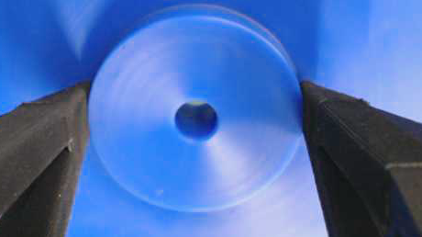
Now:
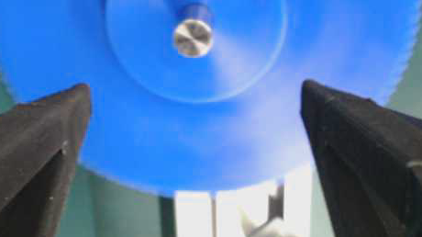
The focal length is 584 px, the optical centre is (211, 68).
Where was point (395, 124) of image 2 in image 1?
on the gripper
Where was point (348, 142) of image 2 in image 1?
on the gripper
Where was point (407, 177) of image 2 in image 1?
on the gripper
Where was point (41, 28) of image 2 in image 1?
out of view
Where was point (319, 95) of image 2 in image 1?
on the gripper
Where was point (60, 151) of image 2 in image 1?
on the gripper
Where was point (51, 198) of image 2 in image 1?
on the gripper
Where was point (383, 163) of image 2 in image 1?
on the gripper
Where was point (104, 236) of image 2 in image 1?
out of view
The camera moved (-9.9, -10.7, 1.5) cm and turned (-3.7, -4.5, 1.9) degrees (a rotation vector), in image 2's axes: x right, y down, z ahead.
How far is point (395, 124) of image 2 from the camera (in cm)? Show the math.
Same point in image 1: it moves with the camera, so can't triangulate
Depth ≈ 12.1 cm
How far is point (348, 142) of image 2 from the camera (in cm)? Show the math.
Same point in image 1: it moves with the camera, so can't triangulate
Depth ≈ 12.5 cm
